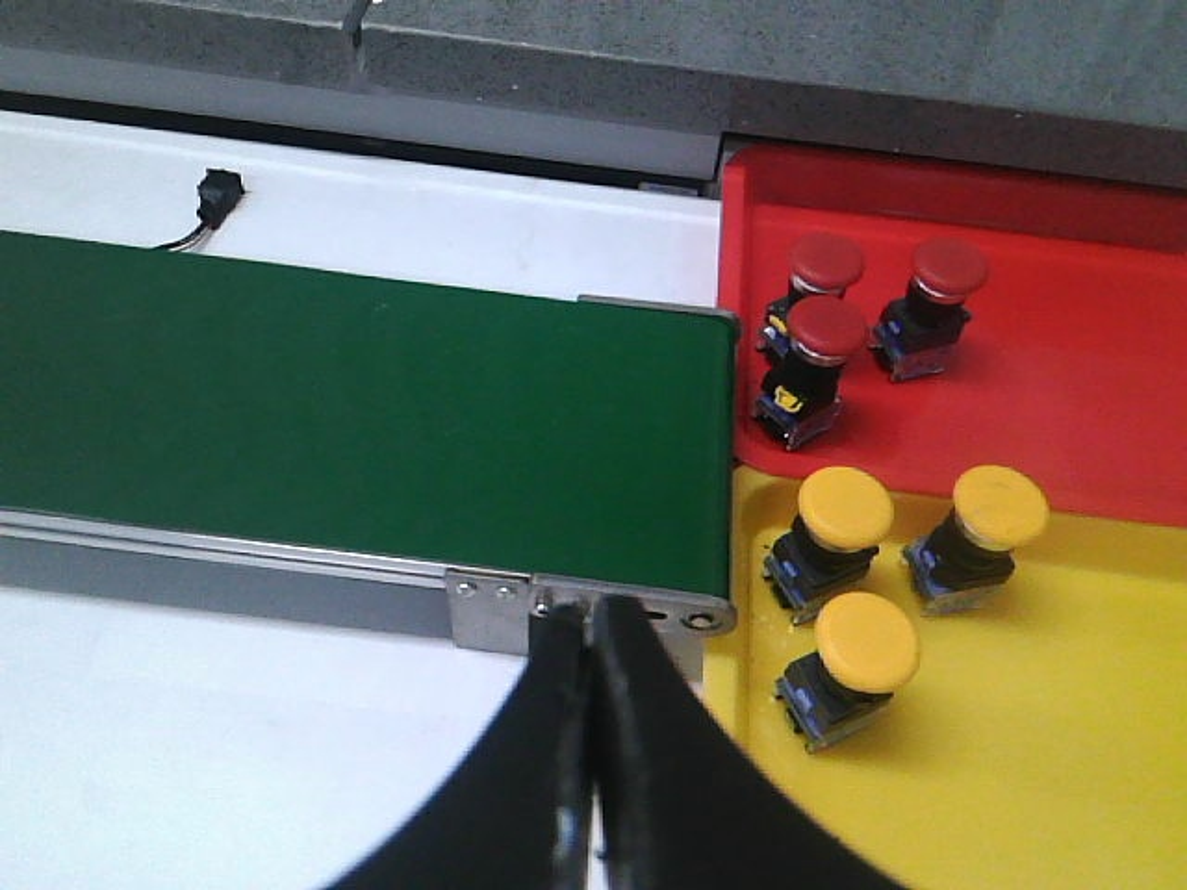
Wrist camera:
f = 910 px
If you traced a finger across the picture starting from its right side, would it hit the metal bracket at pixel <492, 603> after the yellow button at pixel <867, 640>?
yes

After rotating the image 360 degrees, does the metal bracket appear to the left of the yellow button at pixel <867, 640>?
yes

